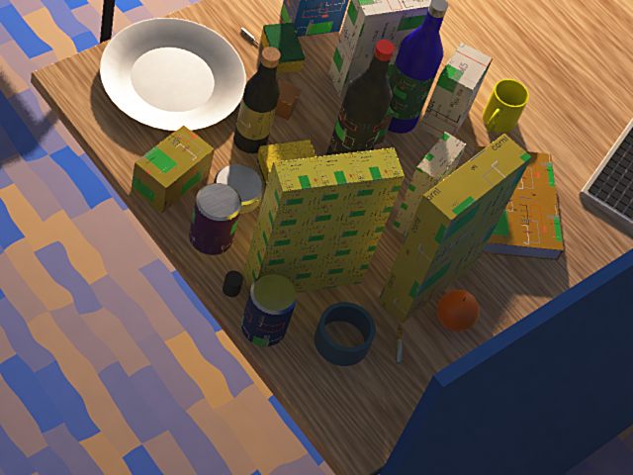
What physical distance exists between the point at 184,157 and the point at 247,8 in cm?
44.1

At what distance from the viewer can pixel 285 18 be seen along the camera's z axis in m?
2.63

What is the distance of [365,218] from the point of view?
2.17 m

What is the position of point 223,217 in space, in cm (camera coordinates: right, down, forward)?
(-14.9, -3.2, 223.9)

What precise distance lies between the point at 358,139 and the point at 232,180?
0.734ft

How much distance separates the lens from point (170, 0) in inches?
148.00

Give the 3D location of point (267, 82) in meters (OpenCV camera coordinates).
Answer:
(-0.081, -0.255, 2.321)

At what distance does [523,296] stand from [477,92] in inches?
15.57

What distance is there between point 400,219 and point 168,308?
0.99 meters

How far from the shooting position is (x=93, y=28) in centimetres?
365.6

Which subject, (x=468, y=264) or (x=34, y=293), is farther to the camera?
(x=34, y=293)

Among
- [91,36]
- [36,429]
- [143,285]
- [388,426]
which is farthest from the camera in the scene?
[91,36]

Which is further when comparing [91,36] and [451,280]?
[91,36]

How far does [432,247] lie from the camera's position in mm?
2143

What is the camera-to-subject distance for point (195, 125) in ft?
8.02

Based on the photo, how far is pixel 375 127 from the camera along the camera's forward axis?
93.09 inches

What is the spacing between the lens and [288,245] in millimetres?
2180
